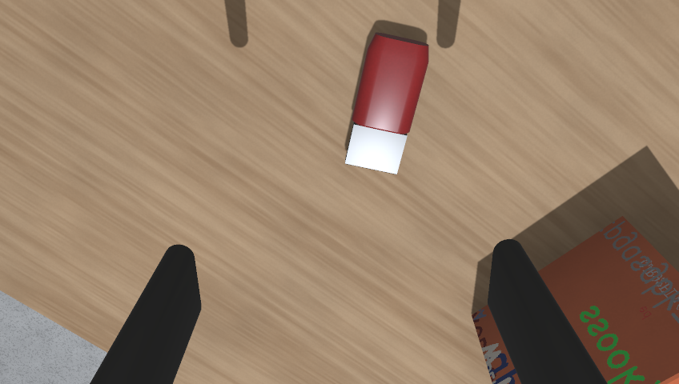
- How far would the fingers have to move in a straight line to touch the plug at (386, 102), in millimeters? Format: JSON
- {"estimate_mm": 101}
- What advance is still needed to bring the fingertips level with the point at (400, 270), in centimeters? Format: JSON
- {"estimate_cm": 11.0}
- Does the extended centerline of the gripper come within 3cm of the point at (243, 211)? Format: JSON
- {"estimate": false}
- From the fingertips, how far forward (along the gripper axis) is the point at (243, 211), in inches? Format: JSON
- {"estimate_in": 4.4}
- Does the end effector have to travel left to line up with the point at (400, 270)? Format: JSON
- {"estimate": false}
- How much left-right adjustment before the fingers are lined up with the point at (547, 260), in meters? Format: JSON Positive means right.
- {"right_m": 0.095}
